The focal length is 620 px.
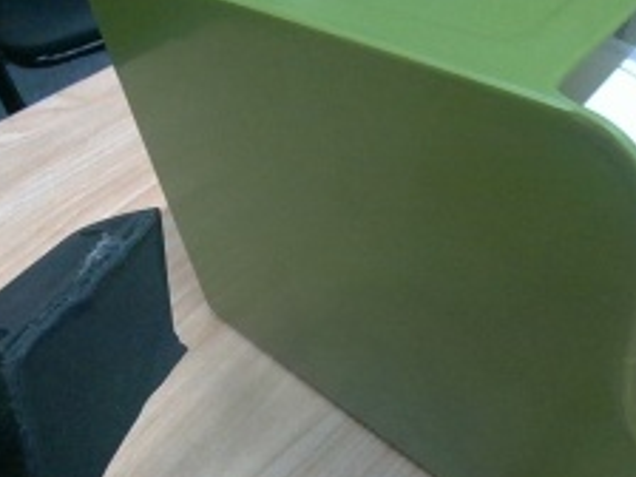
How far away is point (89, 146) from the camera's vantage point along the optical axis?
1.041ft

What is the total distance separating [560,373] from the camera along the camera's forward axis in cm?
10.2

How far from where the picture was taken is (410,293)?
4.84 inches

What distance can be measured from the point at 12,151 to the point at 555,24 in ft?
0.987

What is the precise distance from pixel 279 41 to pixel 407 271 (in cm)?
4.8

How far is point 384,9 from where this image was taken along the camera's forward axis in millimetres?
100

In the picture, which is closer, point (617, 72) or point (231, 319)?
point (617, 72)

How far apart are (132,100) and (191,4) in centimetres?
5.4

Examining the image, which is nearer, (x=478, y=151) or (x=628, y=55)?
(x=478, y=151)

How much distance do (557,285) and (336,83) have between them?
0.158 feet

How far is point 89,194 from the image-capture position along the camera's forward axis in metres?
0.289

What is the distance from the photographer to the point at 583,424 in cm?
10.6

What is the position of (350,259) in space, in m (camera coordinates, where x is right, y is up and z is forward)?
(0.007, -0.005, 0.132)

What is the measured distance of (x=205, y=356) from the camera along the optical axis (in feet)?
0.701

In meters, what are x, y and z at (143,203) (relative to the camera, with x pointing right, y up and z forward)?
(-0.076, 0.016, 0.279)

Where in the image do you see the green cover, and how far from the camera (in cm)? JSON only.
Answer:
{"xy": [398, 168], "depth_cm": 10.3}

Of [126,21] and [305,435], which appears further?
[305,435]

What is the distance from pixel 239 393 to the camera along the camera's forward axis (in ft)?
0.660
